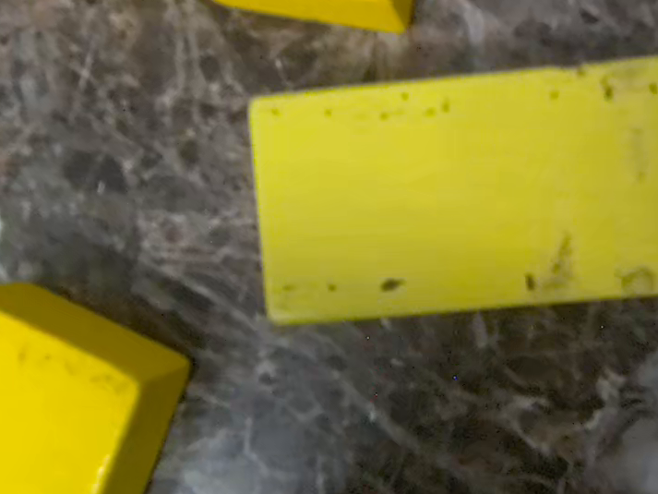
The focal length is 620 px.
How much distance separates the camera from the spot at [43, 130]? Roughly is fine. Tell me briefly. The spot at [43, 130] sits about 113 millimetres away.
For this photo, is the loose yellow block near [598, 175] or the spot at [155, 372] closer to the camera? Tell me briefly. The loose yellow block near [598, 175], I think.
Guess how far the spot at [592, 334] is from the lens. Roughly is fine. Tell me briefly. Close to 88 millimetres.
